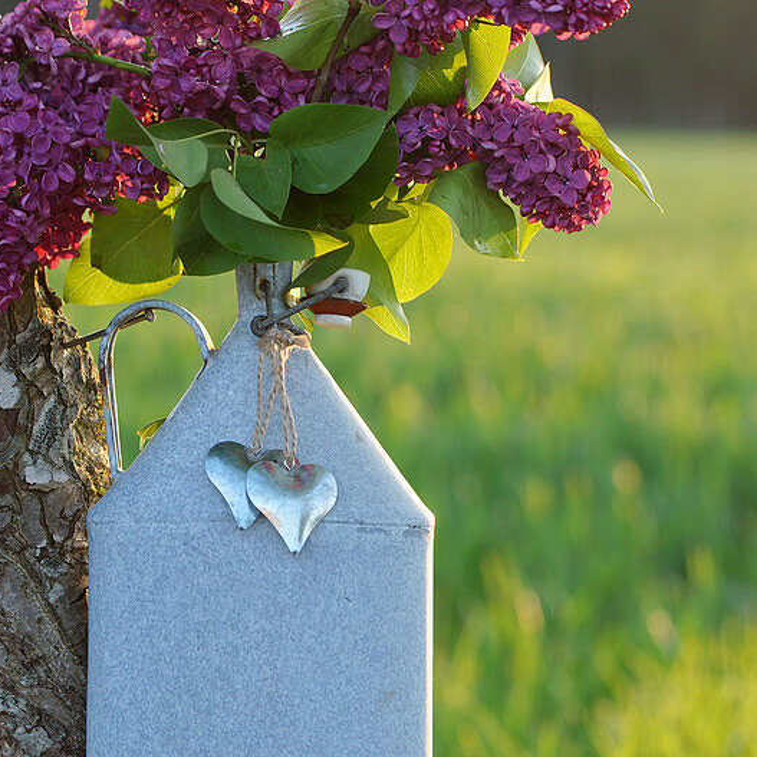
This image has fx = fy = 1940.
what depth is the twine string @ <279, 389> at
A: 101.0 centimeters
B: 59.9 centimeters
A

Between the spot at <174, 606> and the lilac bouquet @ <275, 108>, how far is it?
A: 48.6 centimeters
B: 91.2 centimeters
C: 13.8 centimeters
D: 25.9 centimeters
D

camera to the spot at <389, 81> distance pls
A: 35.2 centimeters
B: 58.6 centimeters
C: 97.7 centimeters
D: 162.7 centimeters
C

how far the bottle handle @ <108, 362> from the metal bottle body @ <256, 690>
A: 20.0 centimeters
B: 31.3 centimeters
A

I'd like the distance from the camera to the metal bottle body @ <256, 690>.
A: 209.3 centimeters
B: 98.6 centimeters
B

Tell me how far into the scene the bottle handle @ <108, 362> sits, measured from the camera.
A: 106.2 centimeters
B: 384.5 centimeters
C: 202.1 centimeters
A

